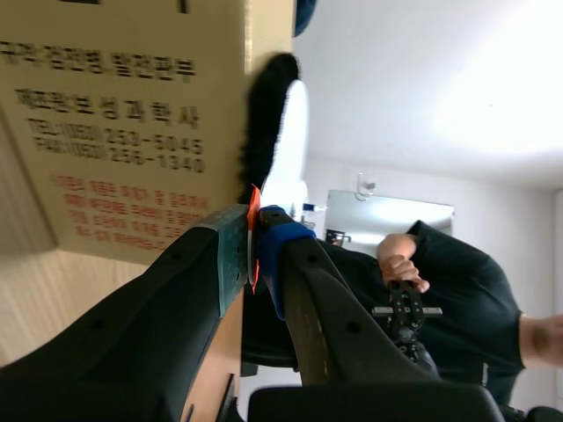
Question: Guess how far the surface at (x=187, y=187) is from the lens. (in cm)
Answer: Estimated at 14 centimeters.

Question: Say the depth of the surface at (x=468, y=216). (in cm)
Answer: The surface at (x=468, y=216) sits about 235 centimeters away.

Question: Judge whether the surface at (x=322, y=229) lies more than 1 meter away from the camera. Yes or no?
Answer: yes

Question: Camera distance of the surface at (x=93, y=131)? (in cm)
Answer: 13 centimeters from the camera.

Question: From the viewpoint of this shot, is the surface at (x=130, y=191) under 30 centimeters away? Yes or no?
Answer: yes

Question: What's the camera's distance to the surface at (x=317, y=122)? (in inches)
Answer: About 79 inches from the camera.

